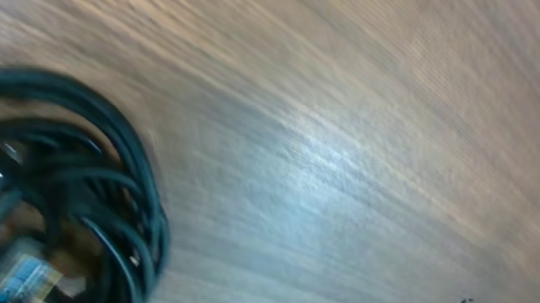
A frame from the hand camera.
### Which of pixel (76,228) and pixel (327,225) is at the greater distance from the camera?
From the camera's viewpoint, the farther of pixel (76,228) and pixel (327,225) is pixel (327,225).

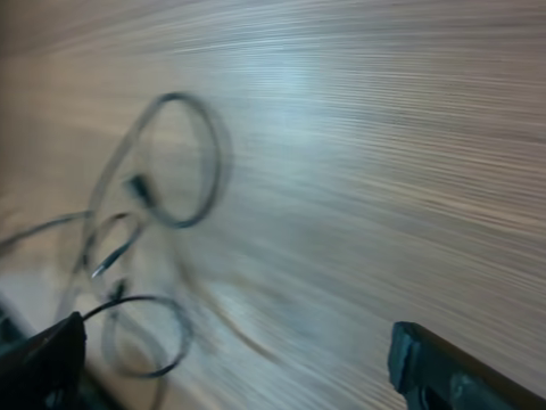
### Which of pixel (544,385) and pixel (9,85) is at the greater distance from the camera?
From the camera's viewpoint, the farther of pixel (544,385) and pixel (9,85) is pixel (9,85).

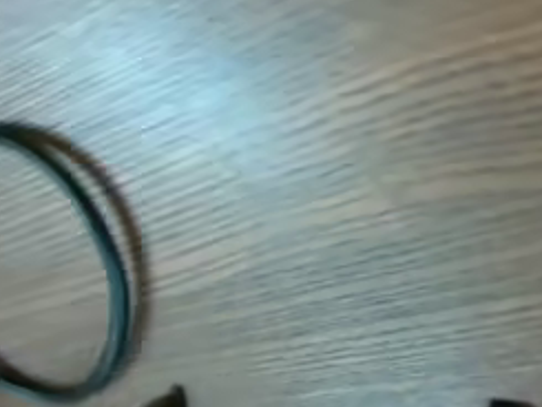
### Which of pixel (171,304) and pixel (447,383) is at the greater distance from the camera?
From the camera's viewpoint, the farther of pixel (171,304) and pixel (447,383) is pixel (171,304).

